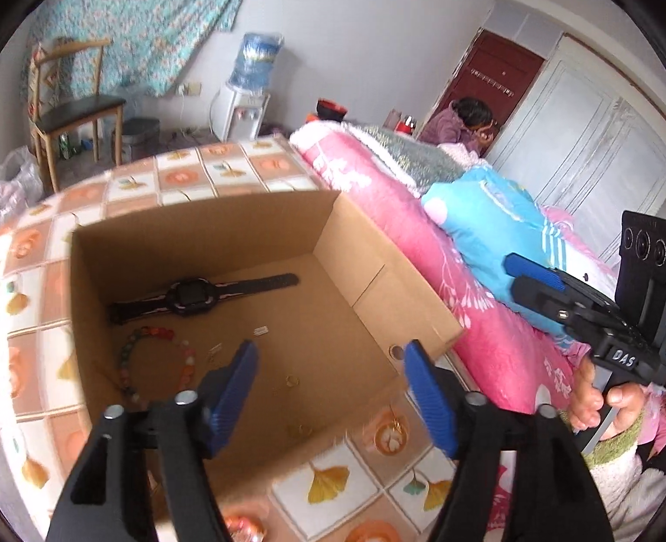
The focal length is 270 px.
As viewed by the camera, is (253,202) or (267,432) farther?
(253,202)

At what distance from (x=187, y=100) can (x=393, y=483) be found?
6.317 ft

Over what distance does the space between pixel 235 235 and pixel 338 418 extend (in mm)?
217

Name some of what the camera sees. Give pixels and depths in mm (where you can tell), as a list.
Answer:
- small gold ring (292, 381)
- pink quilt (479, 326): 392 mm
- blue pillow (497, 231): 426 mm
- person (462, 122): 1364 mm
- open cardboard box (371, 292): 312 mm
- black watch (193, 296): 251 mm

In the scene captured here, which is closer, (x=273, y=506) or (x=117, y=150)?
(x=273, y=506)

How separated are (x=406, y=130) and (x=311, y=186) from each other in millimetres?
851

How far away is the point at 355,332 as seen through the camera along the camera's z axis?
32.1 cm

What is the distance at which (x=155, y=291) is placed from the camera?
0.242 m

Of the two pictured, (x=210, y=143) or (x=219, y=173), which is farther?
(x=210, y=143)

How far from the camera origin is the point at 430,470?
0.228m

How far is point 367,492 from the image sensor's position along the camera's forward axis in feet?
0.636

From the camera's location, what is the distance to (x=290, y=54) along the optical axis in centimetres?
136.2

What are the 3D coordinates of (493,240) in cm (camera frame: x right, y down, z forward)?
(29.8, -5.8, 43.0)

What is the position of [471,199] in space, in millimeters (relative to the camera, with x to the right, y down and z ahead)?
(266, -140, 452)

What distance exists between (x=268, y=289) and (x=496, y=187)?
1.652 feet

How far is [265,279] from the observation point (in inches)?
12.50

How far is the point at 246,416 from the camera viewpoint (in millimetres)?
208

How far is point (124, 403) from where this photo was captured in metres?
0.155
